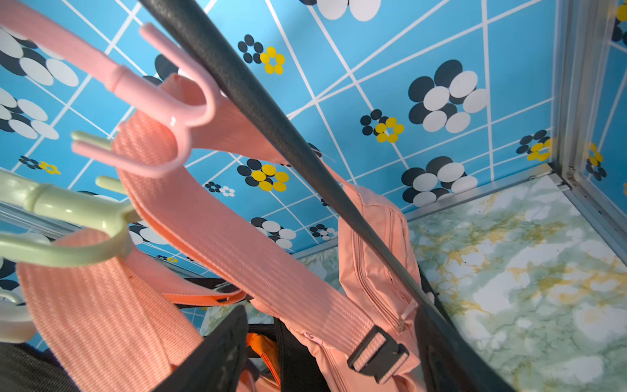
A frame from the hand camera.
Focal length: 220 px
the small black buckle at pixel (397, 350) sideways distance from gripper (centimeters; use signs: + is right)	+6.0
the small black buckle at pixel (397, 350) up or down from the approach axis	down
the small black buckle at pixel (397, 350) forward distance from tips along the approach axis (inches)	1.9
